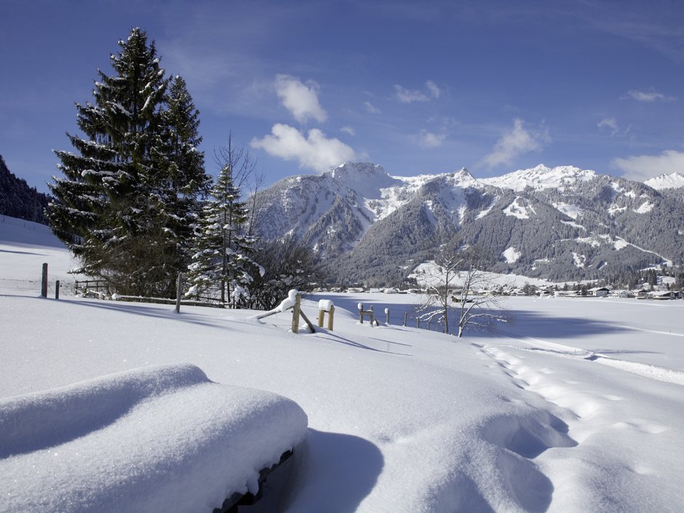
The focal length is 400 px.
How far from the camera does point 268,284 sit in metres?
23.0

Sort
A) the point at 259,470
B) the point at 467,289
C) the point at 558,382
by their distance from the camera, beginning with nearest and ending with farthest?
the point at 259,470 < the point at 558,382 < the point at 467,289

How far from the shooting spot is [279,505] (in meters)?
2.75

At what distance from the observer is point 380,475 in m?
2.79

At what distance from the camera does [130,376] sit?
8.95 feet

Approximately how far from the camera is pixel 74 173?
65.9 ft

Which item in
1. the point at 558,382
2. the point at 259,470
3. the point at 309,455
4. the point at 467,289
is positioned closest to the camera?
the point at 259,470

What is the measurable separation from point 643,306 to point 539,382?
67731 millimetres

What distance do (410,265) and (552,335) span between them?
13820 millimetres

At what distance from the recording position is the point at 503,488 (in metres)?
2.85

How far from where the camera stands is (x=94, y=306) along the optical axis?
9219 mm

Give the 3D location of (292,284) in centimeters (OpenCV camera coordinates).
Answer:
(-299, 173, 2414)

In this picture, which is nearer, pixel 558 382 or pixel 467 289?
pixel 558 382

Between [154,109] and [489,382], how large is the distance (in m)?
22.2

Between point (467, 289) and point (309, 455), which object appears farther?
point (467, 289)

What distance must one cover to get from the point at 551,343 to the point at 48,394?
28801mm

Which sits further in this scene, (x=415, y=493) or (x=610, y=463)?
(x=610, y=463)

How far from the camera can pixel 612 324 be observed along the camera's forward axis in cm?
3784

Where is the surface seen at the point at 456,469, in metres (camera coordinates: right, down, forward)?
(0.83, 1.55, 2.88)

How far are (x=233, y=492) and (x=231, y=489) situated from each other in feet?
0.07

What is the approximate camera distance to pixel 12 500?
58.6 inches

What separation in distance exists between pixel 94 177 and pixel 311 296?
61.8ft

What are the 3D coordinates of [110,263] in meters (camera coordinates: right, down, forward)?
(-10.73, 0.34, 18.36)
